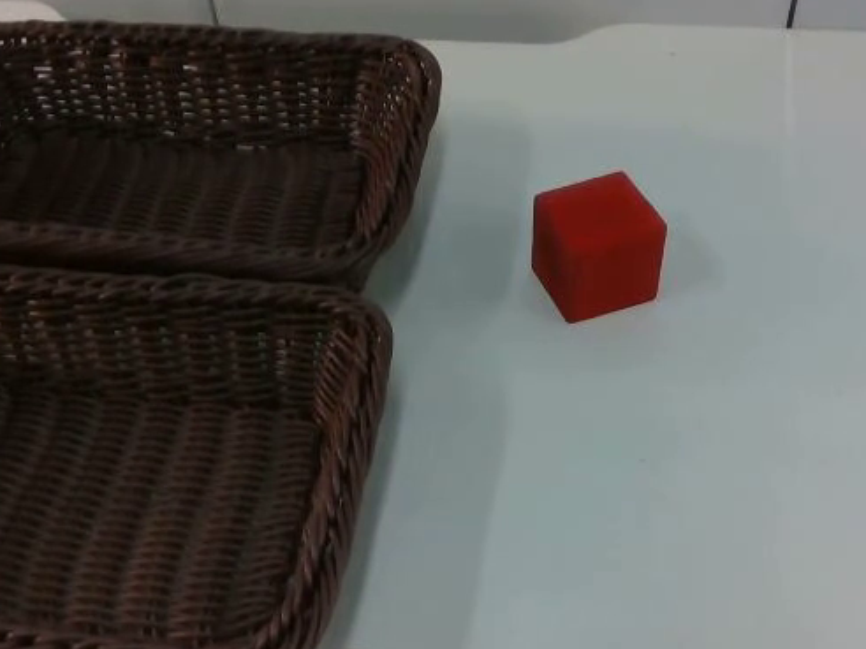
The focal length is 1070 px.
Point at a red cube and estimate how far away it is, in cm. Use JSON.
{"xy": [599, 243], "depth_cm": 51.0}
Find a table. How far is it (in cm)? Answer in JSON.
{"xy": [704, 542], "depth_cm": 45.1}
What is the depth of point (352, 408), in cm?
43.3
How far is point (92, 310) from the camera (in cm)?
48.9
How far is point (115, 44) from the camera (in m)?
0.62
